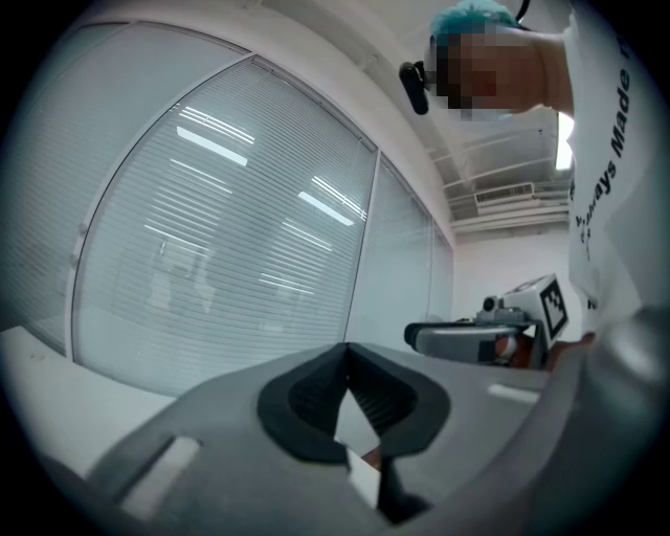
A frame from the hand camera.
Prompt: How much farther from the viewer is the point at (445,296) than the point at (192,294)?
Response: 187.2 cm.

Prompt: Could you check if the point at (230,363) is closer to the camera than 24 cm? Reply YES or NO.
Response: NO.

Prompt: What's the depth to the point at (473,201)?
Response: 263.6 cm.

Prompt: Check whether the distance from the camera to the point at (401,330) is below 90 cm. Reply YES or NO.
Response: NO.

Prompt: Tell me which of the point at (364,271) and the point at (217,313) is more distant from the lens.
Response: The point at (364,271).

